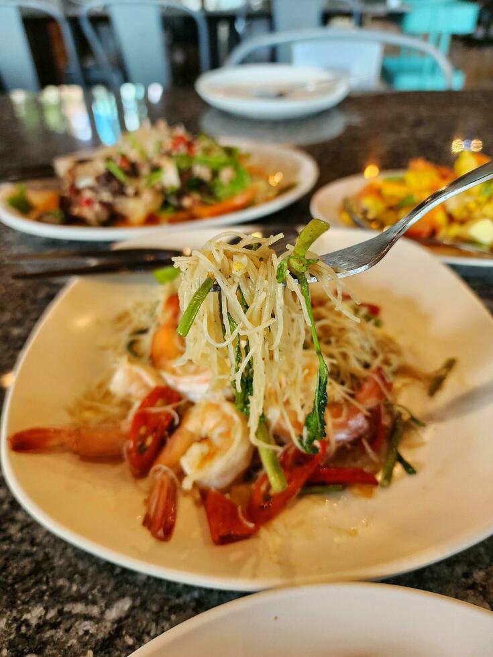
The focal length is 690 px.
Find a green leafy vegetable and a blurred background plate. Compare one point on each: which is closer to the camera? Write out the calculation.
Green leafy vegetable: pixel (323, 372), depth ≈ 28.6 cm
Blurred background plate: pixel (266, 85), depth ≈ 83.9 cm
Compare the depths: 28.6 < 83.9
Closer: green leafy vegetable
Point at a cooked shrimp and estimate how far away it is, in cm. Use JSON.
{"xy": [198, 459], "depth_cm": 31.7}
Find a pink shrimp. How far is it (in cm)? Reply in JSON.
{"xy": [73, 440], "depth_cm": 32.6}
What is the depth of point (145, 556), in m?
0.28
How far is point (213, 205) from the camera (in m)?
0.56
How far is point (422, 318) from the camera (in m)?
0.40
